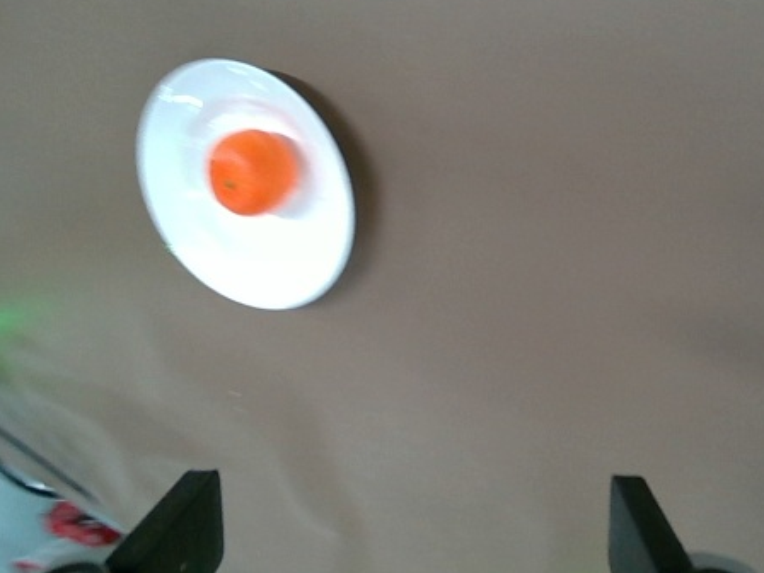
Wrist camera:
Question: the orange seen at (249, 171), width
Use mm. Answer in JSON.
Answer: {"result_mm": 80}

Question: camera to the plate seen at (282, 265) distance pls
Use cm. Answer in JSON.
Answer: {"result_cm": 61.2}

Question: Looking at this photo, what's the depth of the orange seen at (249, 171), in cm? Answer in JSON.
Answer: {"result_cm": 53.3}

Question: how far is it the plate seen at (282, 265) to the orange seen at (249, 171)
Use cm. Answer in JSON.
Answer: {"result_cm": 11.1}

